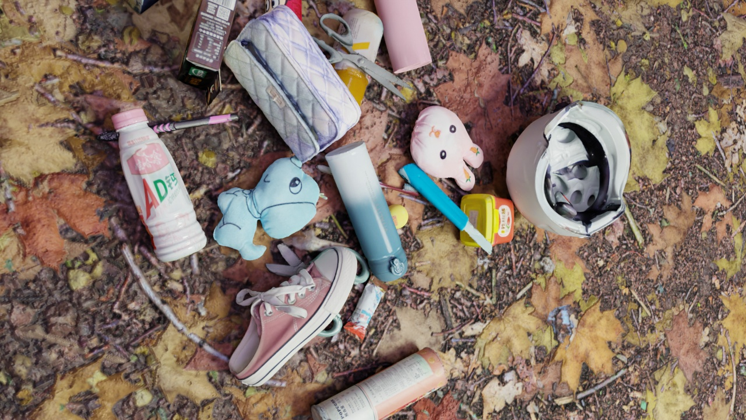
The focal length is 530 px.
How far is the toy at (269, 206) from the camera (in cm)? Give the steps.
Edge pixels: (217, 243), (313, 178)
Physical size parallel to the image plane ≈ 16.8 cm
Size in pixels = sqrt((313 - 217)^2 + (243 - 178)^2) = 116 px
Distance = focal length * physical size / size in pixels = 530 * 16.8 / 116 = 76.8 cm
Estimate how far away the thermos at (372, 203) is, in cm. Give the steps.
Edge pixels: (343, 145), (394, 280)
Physical size parallel to the image plane ≈ 22.3 cm
Size in pixels = sqrt((394 - 343)^2 + (280 - 145)^2) = 144 px
Distance = focal length * physical size / size in pixels = 530 * 22.3 / 144 = 82.1 cm
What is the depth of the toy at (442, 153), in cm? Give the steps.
Edge pixels: (412, 130), (482, 161)
Physical size parallel to the image plane ≈ 13.1 cm
Size in pixels = sqrt((482 - 412)^2 + (161 - 130)^2) = 77 px
Distance = focal length * physical size / size in pixels = 530 * 13.1 / 77 = 90.2 cm
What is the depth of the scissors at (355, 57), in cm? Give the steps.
Edge pixels: (362, 10), (403, 100)
Physical size parallel to the image plane ≈ 14.4 cm
Size in pixels = sqrt((403 - 362)^2 + (100 - 10)^2) = 99 px
Distance = focal length * physical size / size in pixels = 530 * 14.4 / 99 = 77.1 cm
